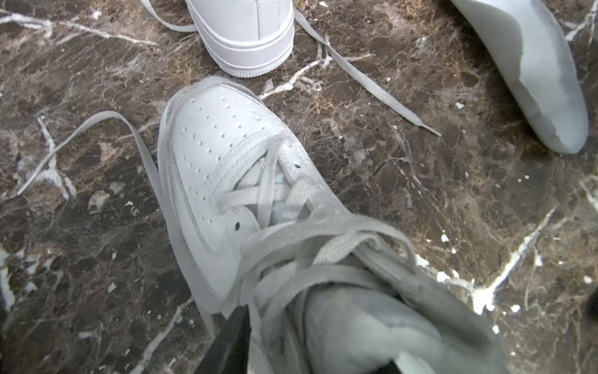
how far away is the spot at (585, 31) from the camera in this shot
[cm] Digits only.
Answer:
26.5
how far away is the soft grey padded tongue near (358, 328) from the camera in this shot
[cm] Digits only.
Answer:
6.5
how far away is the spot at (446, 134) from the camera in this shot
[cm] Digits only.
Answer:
22.3
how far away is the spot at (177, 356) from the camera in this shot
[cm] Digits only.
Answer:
16.7
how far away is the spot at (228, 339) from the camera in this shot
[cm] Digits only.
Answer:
7.7
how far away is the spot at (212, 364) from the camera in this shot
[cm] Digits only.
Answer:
6.9
